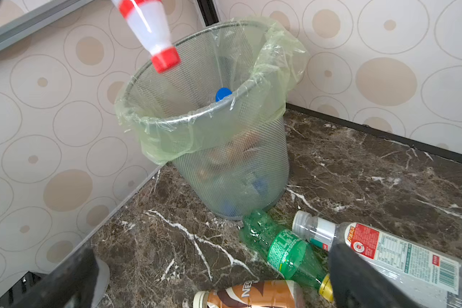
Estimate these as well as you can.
Move the jaws to point at the brown bottle near <252, 306>: how far each way?
[A] 5 cm to the right / 27 cm up
[B] 5 cm to the right / 27 cm down
[C] 5 cm to the left / 27 cm down
[D] 5 cm to the left / 27 cm up
B

sideways offset the green bottle near <282, 252> vs gripper
[A] 10 cm to the left
[B] 10 cm to the right
B

Would the gripper still be short of the brown bottle near <252, 306> after advancing 6 cm in the direction it points?
[A] Yes
[B] No
A

